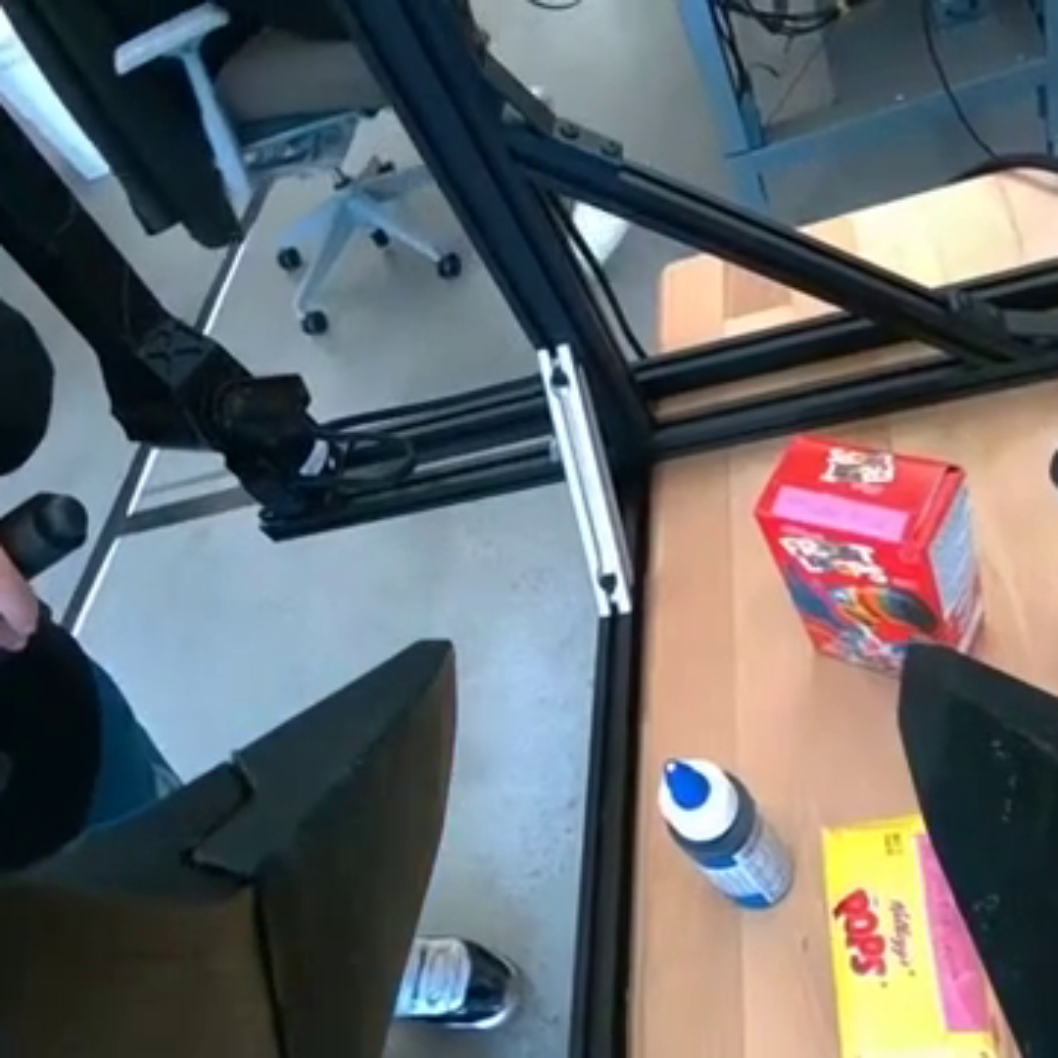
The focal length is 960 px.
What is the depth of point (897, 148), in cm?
178.5
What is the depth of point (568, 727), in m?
1.514
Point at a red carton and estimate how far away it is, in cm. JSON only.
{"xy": [868, 524], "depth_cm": 36.6}
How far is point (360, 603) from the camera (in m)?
1.868
